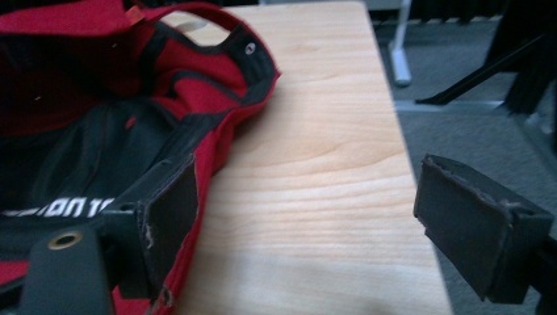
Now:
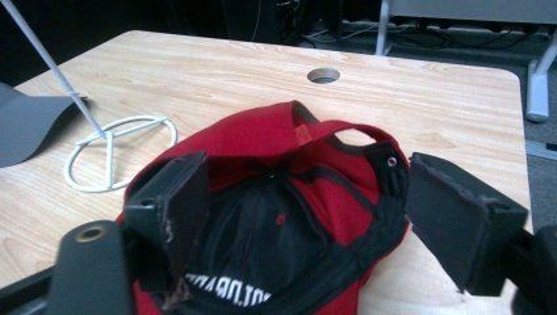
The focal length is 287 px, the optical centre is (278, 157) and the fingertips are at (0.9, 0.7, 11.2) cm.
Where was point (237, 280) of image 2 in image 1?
[78, 197]
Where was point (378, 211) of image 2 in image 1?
[245, 97]
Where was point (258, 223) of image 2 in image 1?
[107, 140]
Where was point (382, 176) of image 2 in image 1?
[245, 67]
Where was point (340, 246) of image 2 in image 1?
[198, 115]
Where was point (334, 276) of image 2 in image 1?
[187, 140]
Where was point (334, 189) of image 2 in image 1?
[193, 84]
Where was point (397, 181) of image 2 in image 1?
[259, 67]
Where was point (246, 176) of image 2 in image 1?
[89, 106]
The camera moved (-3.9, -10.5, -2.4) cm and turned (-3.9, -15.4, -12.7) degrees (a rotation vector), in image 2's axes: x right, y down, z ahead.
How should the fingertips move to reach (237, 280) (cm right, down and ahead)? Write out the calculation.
Match in image 1: (78, 197)
Lens distortion: small
Corrected for the turn = (78, 197) rotated by (3.9, 15.4, 12.7) degrees = (175, 142)
Parallax in y = 142 − 280 = -138 px
Pixels from centre = 142 − 157 = -15 px
Depth = (focal length × move down − pixels from centre × move ahead) / parallax = (287 × (-10.5) − (-15) × (-2.4)) / (-138) = (-3013.5 − 36) / (-138) = -3049.5 / (-138) = 22.1 cm
Right of the camera = (x − centre x) × depth / focal length = (237 − 278) × 22.1 / 287 = -3.2 cm
Down from the camera = (y − centre y) × depth / focal length = (280 − 157) × 22.1 / 287 = 9.5 cm
Offset = (right, down, depth) − fingertips = (-3.2, 9.5, 22.1) − (0.9, 0.7, 11.2) = (-4.1, 8.8, 10.9) cm
Would closing now pinch that exact spot? no
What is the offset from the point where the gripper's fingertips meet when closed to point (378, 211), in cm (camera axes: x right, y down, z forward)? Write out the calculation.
Match in image 1: (245, 97)
Lens distortion: small
Corrected for the turn = (245, 97) rotated by (3.9, 15.4, 12.7) degrees = (339, 78)
Parallax in y = 78 − 211 = -133 px
Pixels from centre = 78 − 157 = -79 px
Depth = (focal length × move down − pixels from centre × move ahead) / parallax = (287 × (-10.5) − (-79) × (-2.4)) / (-133) = (-3013.5 − 189.6) / (-133) = -3203.1 / (-133) = 24.1 cm
Right of the camera = (x − centre x) × depth / focal length = (378 − 278) × 24.1 / 287 = 8.4 cm
Down from the camera = (y − centre y) × depth / focal length = (211 − 157) × 24.1 / 287 = 4.5 cm
Offset = (right, down, depth) − fingertips = (8.4, 4.5, 24.1) − (0.9, 0.7, 11.2) = (7.5, 3.8, 12.9) cm
Would closing now pinch that exact spot? no
